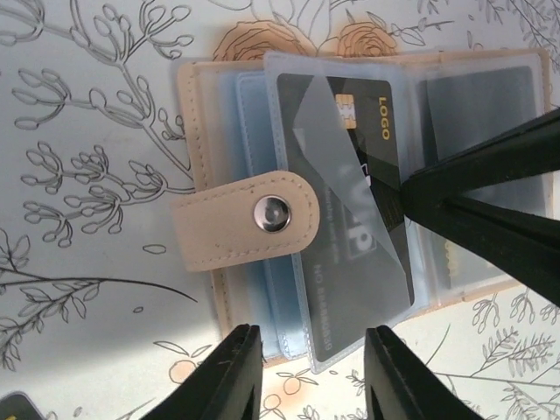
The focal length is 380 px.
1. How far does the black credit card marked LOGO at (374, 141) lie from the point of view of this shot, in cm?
Estimated at 13.1 cm.
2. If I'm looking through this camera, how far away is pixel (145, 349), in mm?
I'd say 124 mm.
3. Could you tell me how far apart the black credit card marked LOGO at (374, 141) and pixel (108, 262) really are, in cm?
It comes to 9.5 cm.
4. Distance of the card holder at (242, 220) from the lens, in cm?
The card holder at (242, 220) sits about 10.2 cm away.
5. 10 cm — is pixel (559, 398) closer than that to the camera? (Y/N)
N
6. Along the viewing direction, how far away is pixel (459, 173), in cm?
Roughly 11.9 cm.
